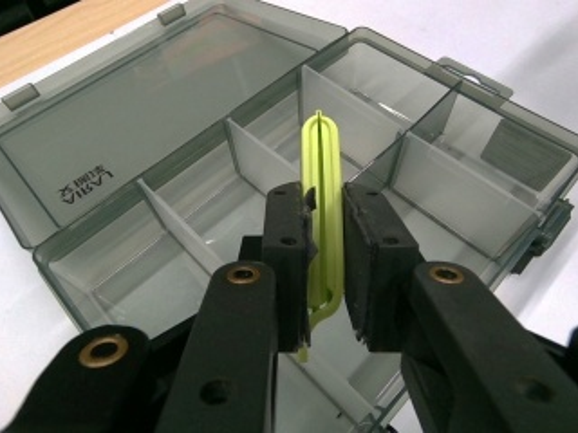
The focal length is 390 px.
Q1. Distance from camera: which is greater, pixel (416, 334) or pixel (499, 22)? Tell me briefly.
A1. Comparing how far pixel (416, 334) and pixel (499, 22) are from the camera, the farther is pixel (499, 22).

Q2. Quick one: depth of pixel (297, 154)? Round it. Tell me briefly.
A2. From where the picture was taken, pixel (297, 154) is about 9 inches away.

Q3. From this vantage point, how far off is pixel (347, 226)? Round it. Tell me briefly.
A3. The distance between the lens and pixel (347, 226) is 4 inches.

